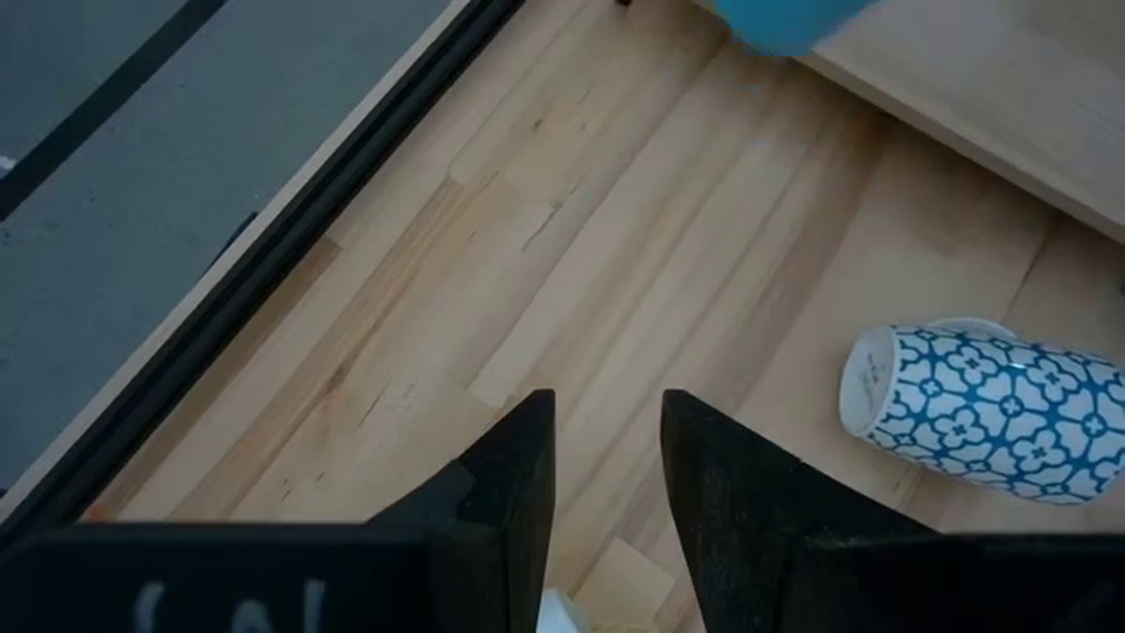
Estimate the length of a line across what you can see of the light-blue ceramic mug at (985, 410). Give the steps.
True size ≈ 7.8 cm
Endpoints: (965, 478), (1010, 333)
Size in pixels = sqrt((1010 - 965)^2 + (478 - 333)^2) = 152 px
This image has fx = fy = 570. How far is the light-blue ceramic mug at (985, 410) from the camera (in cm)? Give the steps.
Distance = focal length * true size / size in pixels = 570 * 7.8 / 152 = 29.2 cm
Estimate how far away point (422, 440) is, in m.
0.33
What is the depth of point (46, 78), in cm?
129.7
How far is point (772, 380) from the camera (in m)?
0.35
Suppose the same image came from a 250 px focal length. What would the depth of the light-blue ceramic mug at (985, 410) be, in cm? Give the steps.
Distance = focal length * true size / size in pixels = 250 * 7.8 / 152 = 12.8 cm
